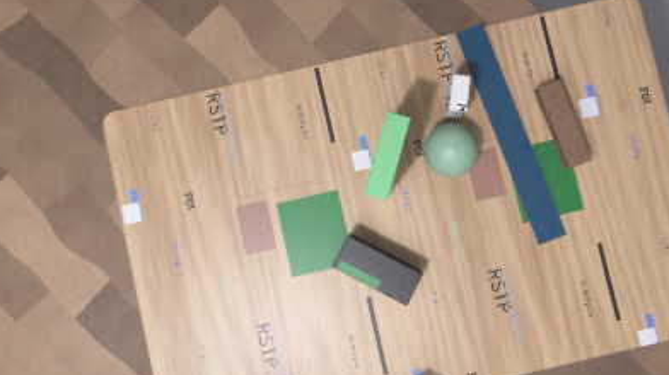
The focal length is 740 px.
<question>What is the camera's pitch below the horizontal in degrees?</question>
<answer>86</answer>
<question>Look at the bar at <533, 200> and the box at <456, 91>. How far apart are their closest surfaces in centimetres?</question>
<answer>0.9</answer>
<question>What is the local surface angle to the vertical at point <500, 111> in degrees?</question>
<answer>90</answer>
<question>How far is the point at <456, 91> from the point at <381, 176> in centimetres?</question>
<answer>10.1</answer>
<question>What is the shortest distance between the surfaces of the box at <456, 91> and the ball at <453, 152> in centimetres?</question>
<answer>0.7</answer>
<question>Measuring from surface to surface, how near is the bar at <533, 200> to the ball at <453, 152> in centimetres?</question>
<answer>2.3</answer>
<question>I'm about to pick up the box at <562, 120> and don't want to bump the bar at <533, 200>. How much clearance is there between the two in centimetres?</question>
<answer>1.9</answer>
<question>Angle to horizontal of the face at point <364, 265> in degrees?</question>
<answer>0</answer>
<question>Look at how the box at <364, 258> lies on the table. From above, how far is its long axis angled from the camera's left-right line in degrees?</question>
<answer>28</answer>
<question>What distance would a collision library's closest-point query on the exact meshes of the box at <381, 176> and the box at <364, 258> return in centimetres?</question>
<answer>3.4</answer>
